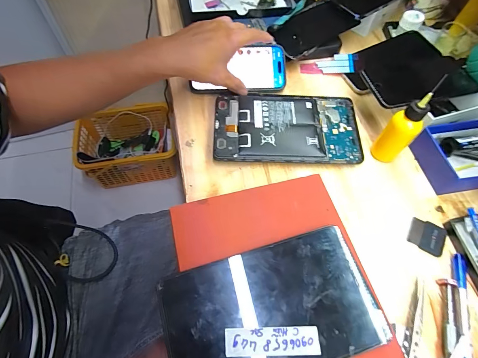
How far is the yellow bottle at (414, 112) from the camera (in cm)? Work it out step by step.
Endpoints: (448, 74), (371, 156)
Real size ~ 13.8 cm
Size in the image = sqrt((448 - 371)**2 + (156 - 74)**2) = 112 px
Focal length ~ 290 px
Depth = focal length * real size / size in the image = 290 * 13.8 / 112 = 35.7 cm
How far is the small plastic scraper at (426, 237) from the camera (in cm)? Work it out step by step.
Endpoints: (409, 229), (444, 244)
Real size ~ 4.7 cm
Size in the image = sqrt((444 - 409)**2 + (244 - 229)**2) = 38 px
Depth = focal length * real size / size in the image = 290 * 4.7 / 38 = 35.9 cm
